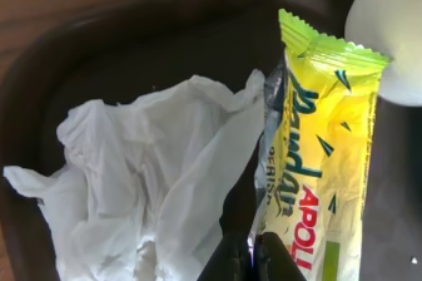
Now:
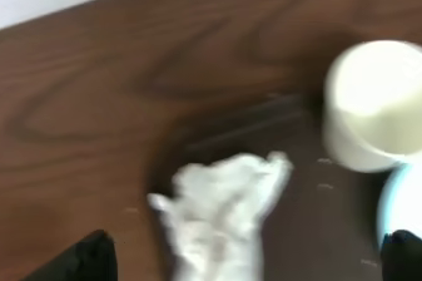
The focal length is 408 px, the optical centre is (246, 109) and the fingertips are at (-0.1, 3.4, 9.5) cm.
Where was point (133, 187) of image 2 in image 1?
out of view
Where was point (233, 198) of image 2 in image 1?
[171, 166]
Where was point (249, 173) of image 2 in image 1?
[206, 115]
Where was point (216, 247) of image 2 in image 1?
[140, 268]
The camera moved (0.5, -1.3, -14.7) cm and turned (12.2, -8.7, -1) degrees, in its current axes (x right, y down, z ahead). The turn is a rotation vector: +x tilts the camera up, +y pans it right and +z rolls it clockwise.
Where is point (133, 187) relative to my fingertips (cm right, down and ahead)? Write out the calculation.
Match in image 1: out of view, so can't triangulate
Depth: about 31.6 cm
Right of the camera = (x - centre x) * depth / focal length = (133 - 246) * 31.6 / 408 = -8.8 cm
Down from the camera = (y - centre y) * depth / focal length = (187 - 109) * 31.6 / 408 = 6.0 cm
Offset = (right, down, depth) - fingertips = (-8.8, 6.0, 31.6) - (-0.1, 3.4, 9.5) = (-8.7, 2.6, 22.1) cm
Between the fingers? no
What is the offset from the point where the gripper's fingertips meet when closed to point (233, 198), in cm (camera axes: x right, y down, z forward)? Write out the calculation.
Match in image 1: (171, 166)
Lens distortion: small
Without the rotation = (171, 166) rotated by (-12.2, 8.7, 1) degrees = (230, 256)
Parallax in y = 256 - 198 = 58 px
Pixels from centre = 256 - 109 = 147 px
Depth = (focal length * move down - pixels from centre * move ahead) / parallax = (408 * (-1.3) - 147 * (-14.7)) / 58 = (-530.4 - (-2160.9)) / 58 = 1630.5 / 58 = 28.1 cm
Right of the camera = (x - centre x) * depth / focal length = (233 - 246) * 28.1 / 408 = -0.9 cm
Down from the camera = (y - centre y) * depth / focal length = (198 - 109) * 28.1 / 408 = 6.1 cm
Offset = (right, down, depth) - fingertips = (-0.9, 6.1, 28.1) - (-0.1, 3.4, 9.5) = (-0.8, 2.7, 18.6) cm
Between the fingers? no
